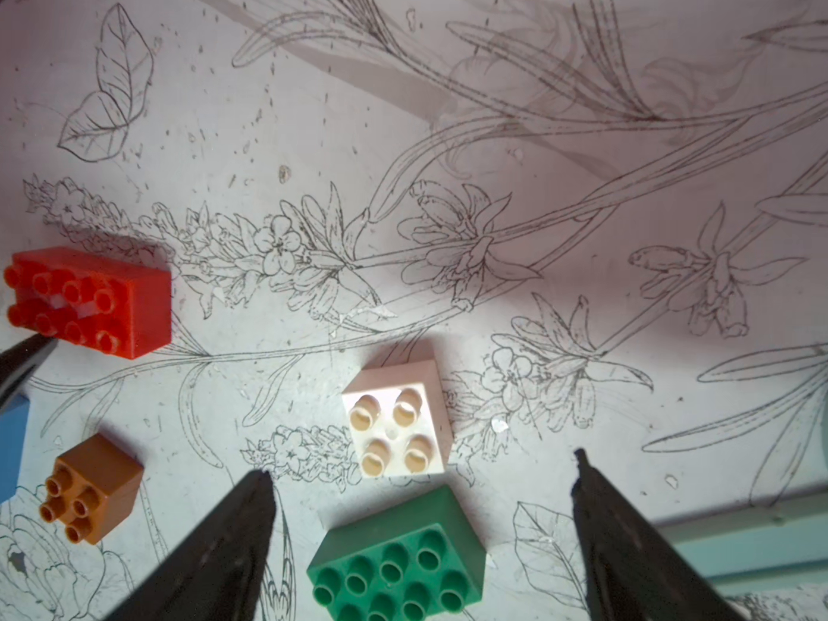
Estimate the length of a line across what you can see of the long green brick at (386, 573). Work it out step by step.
Actual size ≈ 6.7 cm
Endpoints: (317, 601), (477, 538)
Apparent size = √((477 - 317)² + (601 - 538)²) = 172 px
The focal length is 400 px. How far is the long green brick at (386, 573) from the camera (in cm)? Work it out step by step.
Depth = focal length · actual size / apparent size = 400 · 6.7 / 172 = 15.6 cm
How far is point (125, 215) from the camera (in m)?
0.176
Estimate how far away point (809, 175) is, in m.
0.116
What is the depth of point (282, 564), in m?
0.188
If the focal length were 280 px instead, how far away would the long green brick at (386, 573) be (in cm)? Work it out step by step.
Depth = focal length · actual size / apparent size = 280 · 6.7 / 172 = 10.9 cm
